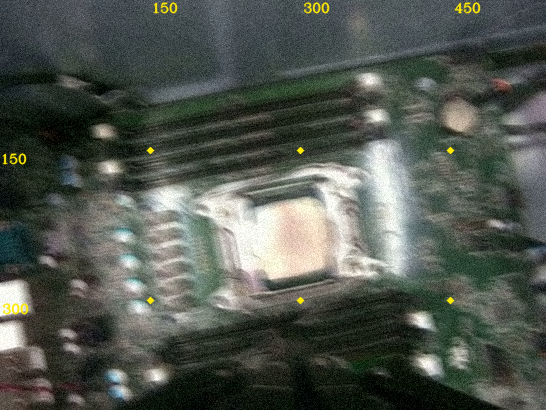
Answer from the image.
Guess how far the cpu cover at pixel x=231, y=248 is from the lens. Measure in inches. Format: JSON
{"estimate_in": 7.7}
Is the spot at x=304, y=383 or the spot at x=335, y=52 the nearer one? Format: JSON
{"estimate": "spot at x=304, y=383"}
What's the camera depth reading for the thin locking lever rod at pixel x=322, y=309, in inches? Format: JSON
{"estimate_in": 7.8}
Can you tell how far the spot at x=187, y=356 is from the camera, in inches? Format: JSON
{"estimate_in": 7.7}
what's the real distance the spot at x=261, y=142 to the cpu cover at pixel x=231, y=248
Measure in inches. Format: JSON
{"estimate_in": 2.5}
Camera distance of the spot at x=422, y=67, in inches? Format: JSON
{"estimate_in": 8.0}
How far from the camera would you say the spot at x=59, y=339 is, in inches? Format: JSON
{"estimate_in": 7.7}
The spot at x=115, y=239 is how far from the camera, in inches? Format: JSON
{"estimate_in": 7.7}
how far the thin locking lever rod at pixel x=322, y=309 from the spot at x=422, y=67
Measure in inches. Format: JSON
{"estimate_in": 6.2}
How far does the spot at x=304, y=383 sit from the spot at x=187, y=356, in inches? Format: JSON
{"estimate_in": 4.2}
